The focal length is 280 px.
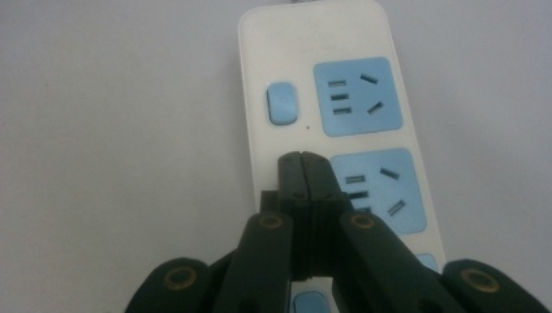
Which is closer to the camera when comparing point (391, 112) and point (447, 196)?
point (391, 112)

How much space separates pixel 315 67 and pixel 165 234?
0.347 ft

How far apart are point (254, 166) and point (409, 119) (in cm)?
6.9

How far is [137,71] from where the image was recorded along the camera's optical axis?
15.6cm

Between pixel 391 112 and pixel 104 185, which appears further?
pixel 104 185

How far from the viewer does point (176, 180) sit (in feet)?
0.470

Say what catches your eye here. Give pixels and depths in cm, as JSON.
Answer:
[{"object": "strip", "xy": [332, 98], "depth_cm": 12.2}, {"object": "small blue switch", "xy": [280, 102], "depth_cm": 12.0}]

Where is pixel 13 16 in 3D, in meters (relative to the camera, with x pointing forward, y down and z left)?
(0.162, -0.080, 0.150)

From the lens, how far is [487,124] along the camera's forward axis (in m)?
0.153

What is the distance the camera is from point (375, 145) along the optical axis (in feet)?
0.386

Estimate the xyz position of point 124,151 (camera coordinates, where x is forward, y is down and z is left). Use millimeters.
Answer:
(146, -2, 78)

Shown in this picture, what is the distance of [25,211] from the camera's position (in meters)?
0.138

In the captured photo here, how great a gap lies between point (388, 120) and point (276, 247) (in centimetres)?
8.3

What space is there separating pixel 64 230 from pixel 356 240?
5.60 inches

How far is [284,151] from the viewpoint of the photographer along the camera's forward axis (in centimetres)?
11.7

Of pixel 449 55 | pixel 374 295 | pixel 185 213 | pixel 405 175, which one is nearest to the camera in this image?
pixel 374 295

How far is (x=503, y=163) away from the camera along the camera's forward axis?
0.486 ft

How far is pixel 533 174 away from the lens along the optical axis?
0.147 metres
